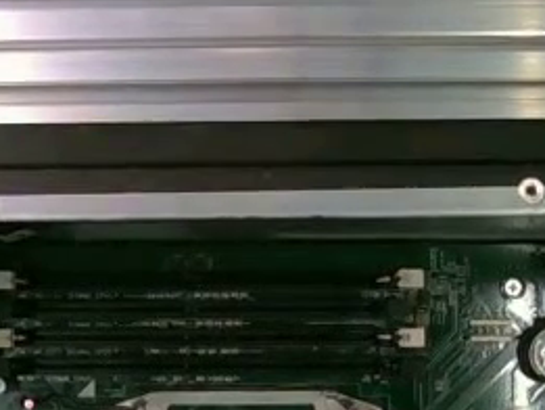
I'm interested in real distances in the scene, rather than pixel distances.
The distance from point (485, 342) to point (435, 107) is 0.095 m.
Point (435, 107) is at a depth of 0.333 m.
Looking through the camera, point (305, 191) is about 0.157 m away.
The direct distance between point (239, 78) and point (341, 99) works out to 0.042 m.
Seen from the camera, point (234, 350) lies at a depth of 0.297 m.
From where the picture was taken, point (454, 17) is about 0.339 m away.
